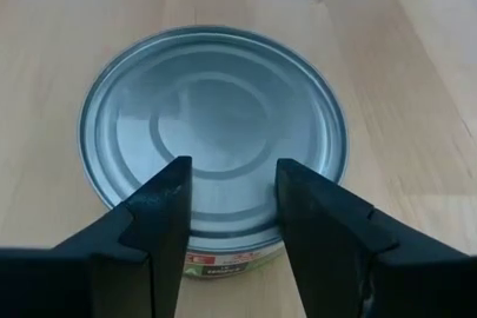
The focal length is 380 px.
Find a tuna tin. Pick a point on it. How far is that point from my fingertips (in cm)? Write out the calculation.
Where the fingertips would meet: at (235, 178), depth ≈ 11.0 cm
Tuna tin: at (209, 94), depth ≈ 12.4 cm
Ahead = object depth - fingertip depth = 12.4 - 11.0 = 1.4 cm
Right of the fingertips ≈ -0.7 cm
Down from the fingertips ≈ -2.4 cm
Total distance = √(ahead² + right² + down²) = √(1.4² + (-0.7)² + (-2.4)²) = 2.9 cm
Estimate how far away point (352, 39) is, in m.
0.190
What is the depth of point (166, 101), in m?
0.121
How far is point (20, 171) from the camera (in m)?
0.137
